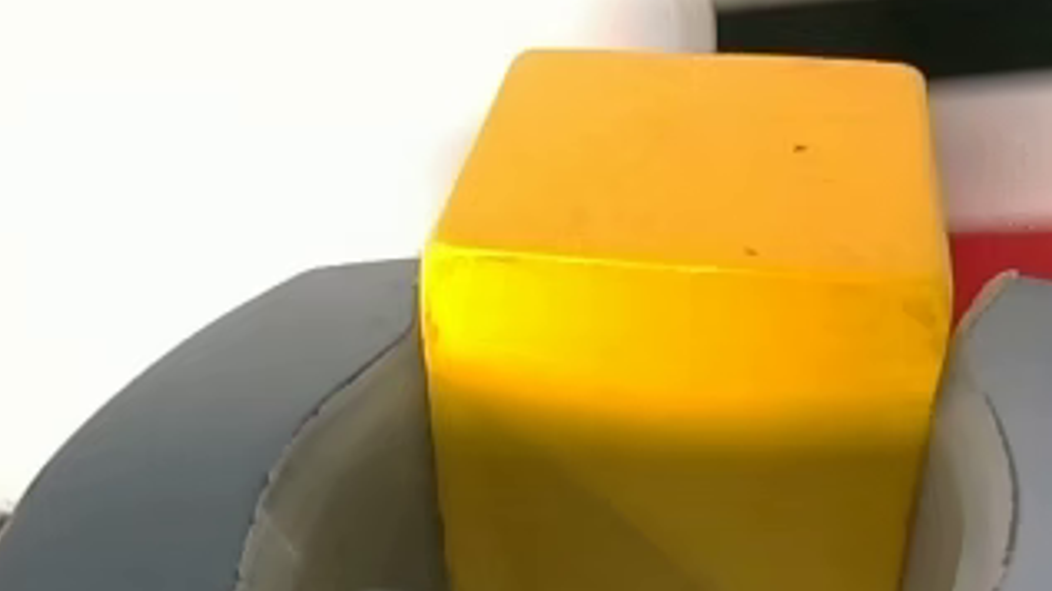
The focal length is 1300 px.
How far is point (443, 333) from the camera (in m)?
0.103
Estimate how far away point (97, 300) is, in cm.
25.6
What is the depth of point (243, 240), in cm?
24.3
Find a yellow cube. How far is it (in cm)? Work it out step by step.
Location: (691, 290)
Endpoints: (425, 331), (941, 366)
Size in the image = sqrt((941 - 425)^2 + (366 - 331)^2) = 517 px
Actual size ≈ 3.9 cm
Distance = focal length * actual size / size in the image = 1300 * 3.9 / 517 = 9.8 cm
